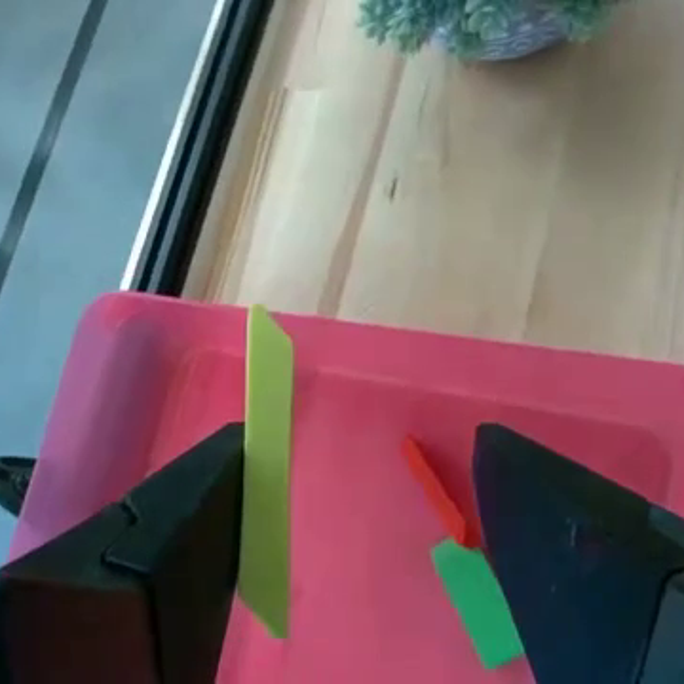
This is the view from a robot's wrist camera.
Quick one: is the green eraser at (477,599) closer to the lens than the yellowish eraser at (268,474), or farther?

farther

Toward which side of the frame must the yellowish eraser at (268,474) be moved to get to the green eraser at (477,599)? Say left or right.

right

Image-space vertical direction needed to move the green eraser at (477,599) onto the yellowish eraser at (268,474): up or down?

up

